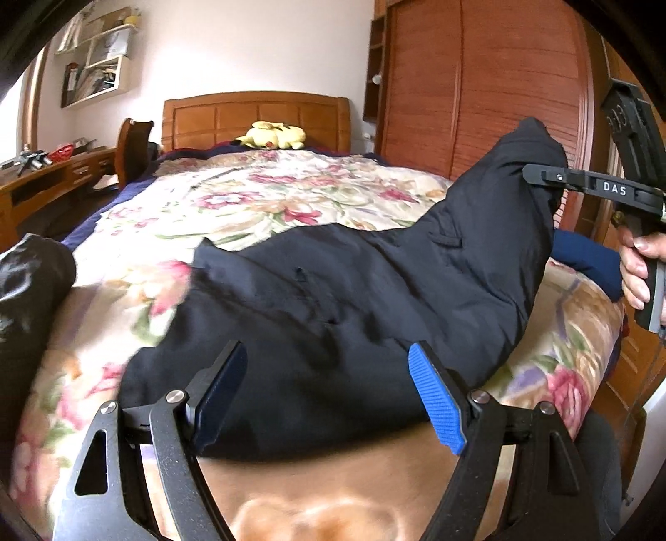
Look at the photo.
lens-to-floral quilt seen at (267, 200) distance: 61.7 cm
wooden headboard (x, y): (256, 115)
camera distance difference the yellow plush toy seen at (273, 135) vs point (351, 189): 60.5 cm
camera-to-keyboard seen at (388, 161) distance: No keyboard in view
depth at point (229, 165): 115.2 cm
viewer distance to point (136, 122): 75.0 cm
